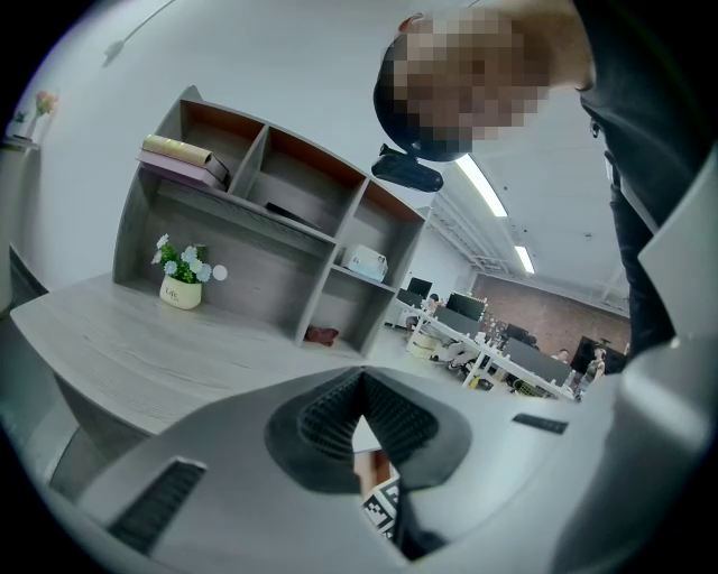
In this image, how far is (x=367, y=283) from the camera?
2.125 ft

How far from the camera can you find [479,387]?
187.8 cm

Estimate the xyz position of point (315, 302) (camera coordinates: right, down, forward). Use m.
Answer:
(-0.125, 0.041, 0.465)

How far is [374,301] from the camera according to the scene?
2.127 ft

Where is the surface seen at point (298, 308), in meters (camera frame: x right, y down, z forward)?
(-0.214, 0.074, 0.568)

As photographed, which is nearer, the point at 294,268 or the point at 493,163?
the point at 294,268

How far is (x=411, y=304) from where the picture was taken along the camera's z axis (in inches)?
123.22

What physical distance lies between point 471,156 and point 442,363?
10.012 ft

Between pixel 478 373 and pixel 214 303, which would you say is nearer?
pixel 214 303

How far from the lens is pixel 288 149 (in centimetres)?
38.8

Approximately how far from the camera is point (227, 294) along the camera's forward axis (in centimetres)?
46.0

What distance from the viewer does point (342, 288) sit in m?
0.615

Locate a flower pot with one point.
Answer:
[181,278]

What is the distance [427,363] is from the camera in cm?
249.8

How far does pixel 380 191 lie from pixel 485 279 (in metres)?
5.465

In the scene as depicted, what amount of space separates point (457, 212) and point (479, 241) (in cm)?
111.0

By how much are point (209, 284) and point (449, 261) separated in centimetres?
469.1

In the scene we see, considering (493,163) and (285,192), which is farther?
(493,163)
